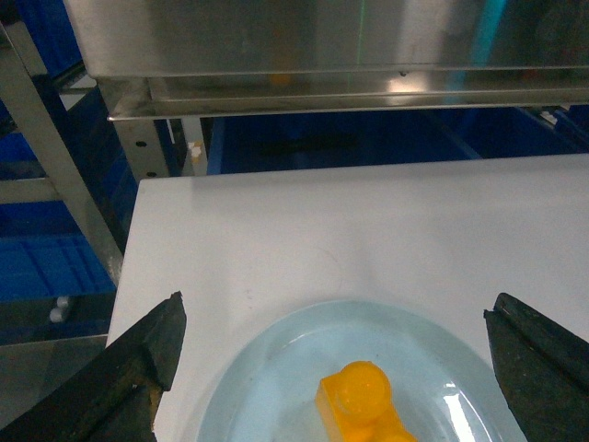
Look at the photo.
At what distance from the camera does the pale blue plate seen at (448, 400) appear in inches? approx. 8.7 inches
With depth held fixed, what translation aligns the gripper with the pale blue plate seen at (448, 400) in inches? 3.1 inches right, then 5.0 inches down
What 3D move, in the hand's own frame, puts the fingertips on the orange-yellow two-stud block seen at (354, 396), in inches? 0.6 inches right, then 3.1 inches down, then 1.3 inches forward
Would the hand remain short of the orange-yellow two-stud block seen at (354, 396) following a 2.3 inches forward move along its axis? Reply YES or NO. NO
